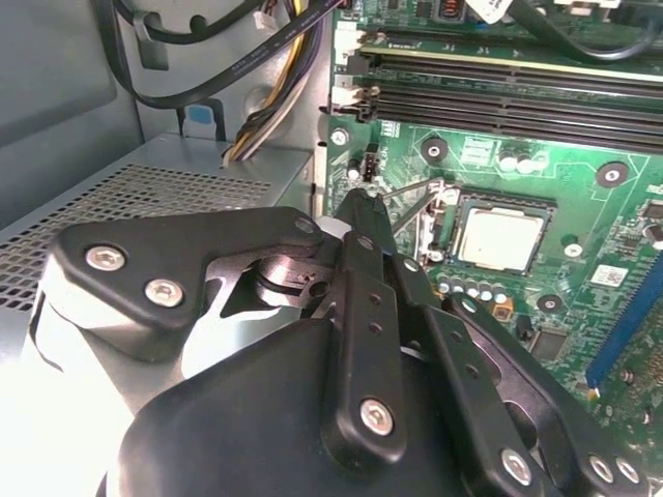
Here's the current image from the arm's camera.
Question: Say which is nearer to the lens: the point at column 643, row 274 or the point at column 356, row 203.
Answer: the point at column 356, row 203

Question: Say which is nearer to the lens: the point at column 404, row 328 or the point at column 657, row 115.
Answer: the point at column 404, row 328

Question: Say which is nearer to the lens: the point at column 354, row 304 or the point at column 73, row 35.
Answer: the point at column 354, row 304

Question: Tell me the distance from the camera to the point at column 465, row 407. Round it.
Answer: 3 in

Question: Estimate, in the real 3D scene, the distance from the point at column 643, row 274 to the point at column 354, row 304. Round it.
Answer: 7 in

Question: What's the spatial distance between the point at column 404, row 328 and the point at column 657, row 115? Round it.
Answer: 5 in

Question: What is the distance between the point at column 73, row 35 and the point at column 356, row 203, measured point to point? Round it.
Answer: 6 in

